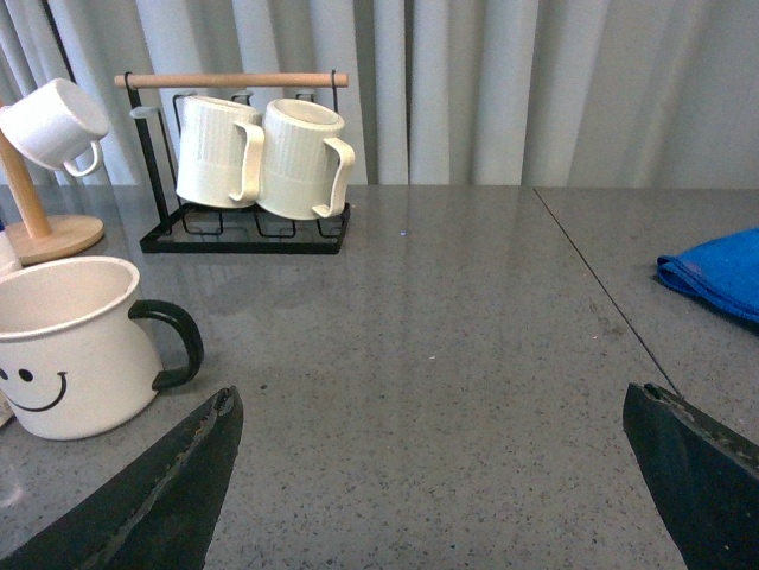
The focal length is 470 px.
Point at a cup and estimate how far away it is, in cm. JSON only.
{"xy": [70, 343], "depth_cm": 25.1}
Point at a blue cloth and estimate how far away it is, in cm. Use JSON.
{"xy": [719, 273], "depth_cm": 41.6}
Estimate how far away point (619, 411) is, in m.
0.306
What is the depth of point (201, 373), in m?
0.342
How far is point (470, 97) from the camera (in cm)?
69.1
